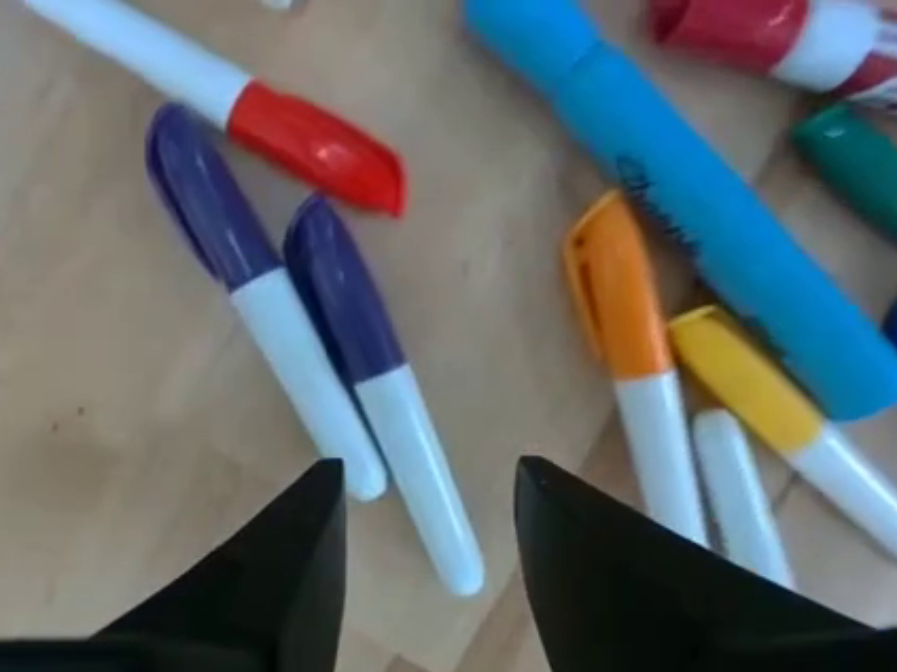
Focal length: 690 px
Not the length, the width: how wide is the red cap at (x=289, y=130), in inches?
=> About 0.5 inches.
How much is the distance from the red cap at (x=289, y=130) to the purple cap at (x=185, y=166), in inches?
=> About 0.8 inches.
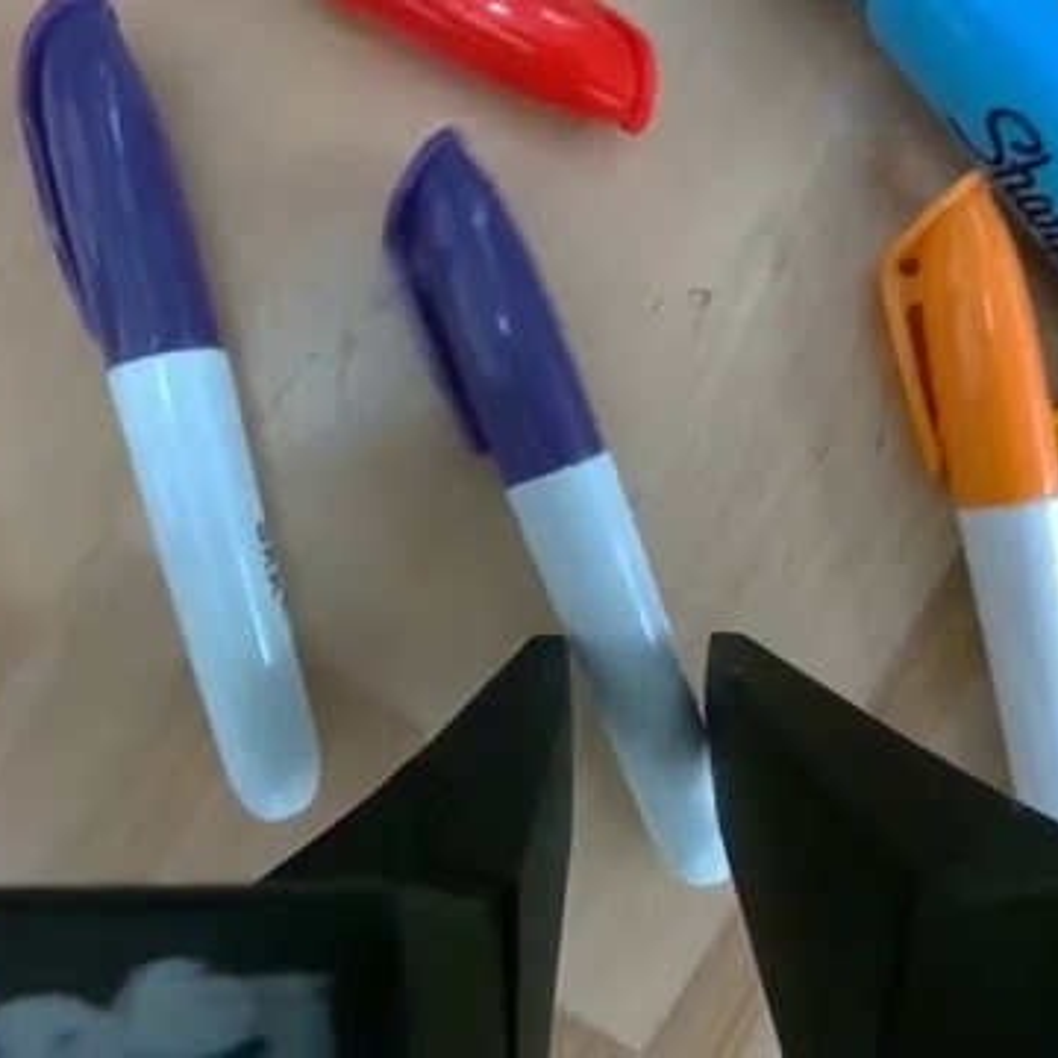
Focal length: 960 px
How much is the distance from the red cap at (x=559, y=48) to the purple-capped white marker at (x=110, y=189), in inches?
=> About 1.9 inches.
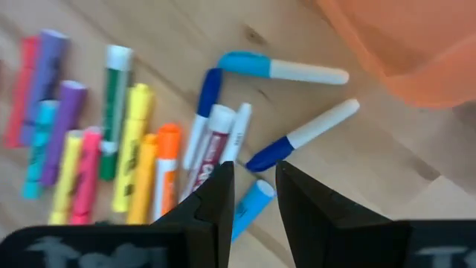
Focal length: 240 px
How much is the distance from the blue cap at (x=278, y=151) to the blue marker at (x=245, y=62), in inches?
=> About 2.6 inches.
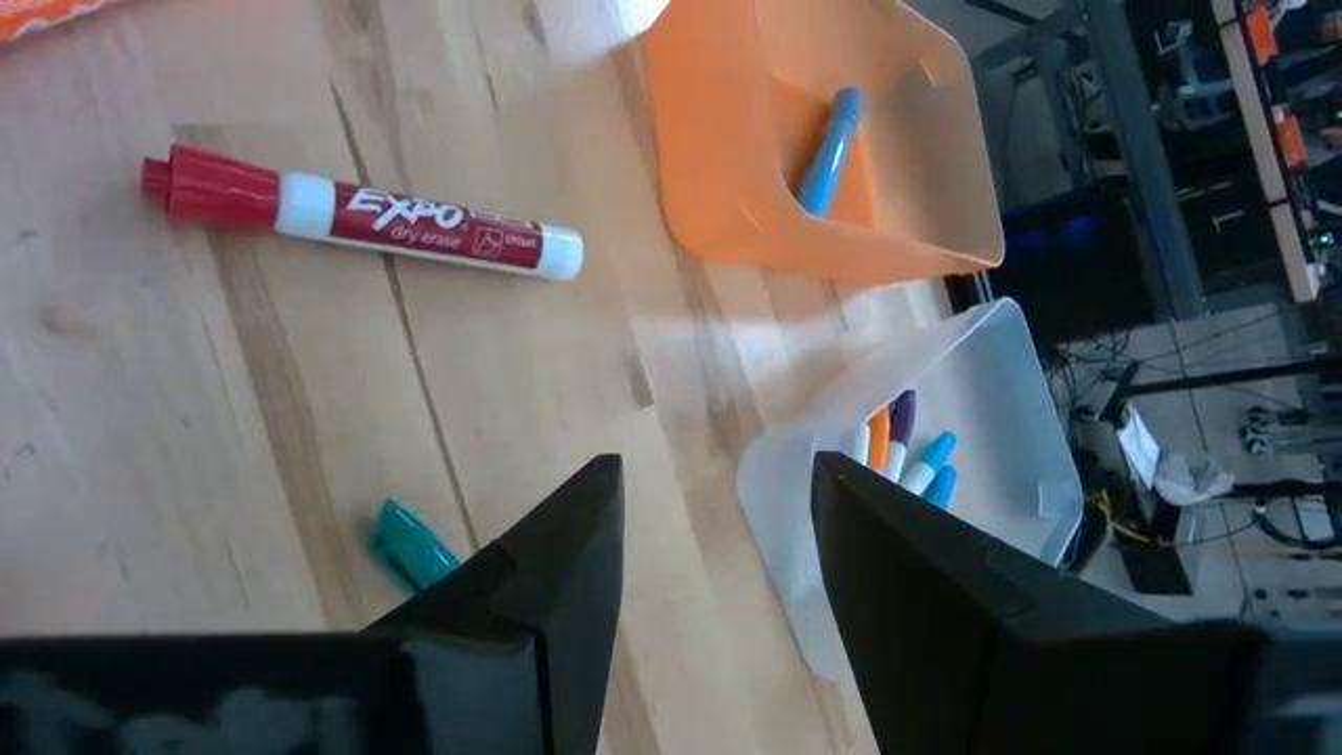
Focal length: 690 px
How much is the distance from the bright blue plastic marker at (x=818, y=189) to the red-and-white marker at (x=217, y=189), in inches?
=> About 10.2 inches.
